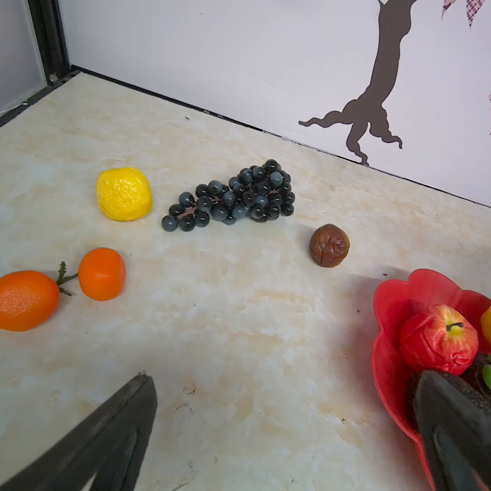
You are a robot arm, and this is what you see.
Input: How far off is the red apple from whoever took this picture? Report lengths in inches. Roughly is fine. Answer in a sentence.
Output: I'd estimate 11 in.
Input: Check whether the smaller lemon sits less than 20 in away from the jaw tips.
Output: yes
Input: The gripper needs to line up with the red apple; what side-to-side move does that take? Report lengths in inches. Roughly is fine. Tell me briefly.
Output: Best guess: 6 in to the right.
